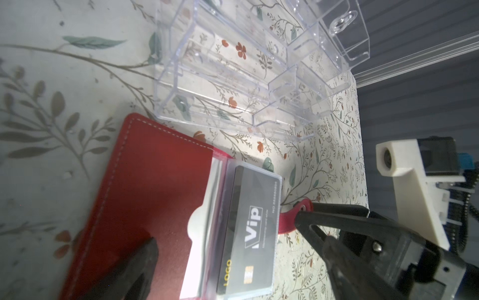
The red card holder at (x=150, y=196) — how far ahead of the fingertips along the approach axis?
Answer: 15 millimeters
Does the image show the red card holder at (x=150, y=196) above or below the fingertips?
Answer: above
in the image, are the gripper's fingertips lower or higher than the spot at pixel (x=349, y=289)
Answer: higher
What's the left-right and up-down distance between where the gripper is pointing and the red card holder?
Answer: 53 millimeters to the left, 20 millimeters up
